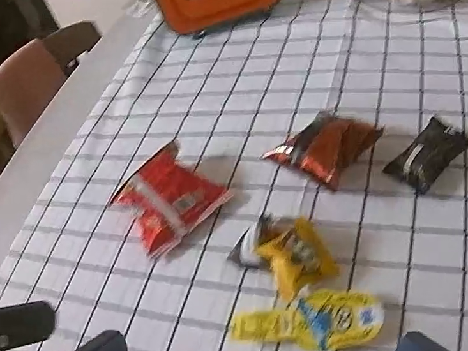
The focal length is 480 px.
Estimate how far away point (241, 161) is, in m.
0.506
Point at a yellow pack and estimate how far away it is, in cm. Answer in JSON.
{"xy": [297, 258], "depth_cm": 37.9}
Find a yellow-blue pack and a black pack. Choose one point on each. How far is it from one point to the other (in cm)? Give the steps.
Yellow-blue pack: pixel (315, 315), depth ≈ 36.7 cm
Black pack: pixel (428, 156), depth ≈ 41.0 cm
Gap across the image ≈ 17.1 cm
Depth gap = 41.0 - 36.7 = 4.3 cm
Total distance = √(gap across the image² + depth gap²) = √(17.1² + 4.3²) = 17.6 cm
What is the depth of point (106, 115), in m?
0.627
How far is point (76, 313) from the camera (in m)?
0.440
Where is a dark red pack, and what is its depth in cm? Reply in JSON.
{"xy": [326, 147], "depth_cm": 42.4}
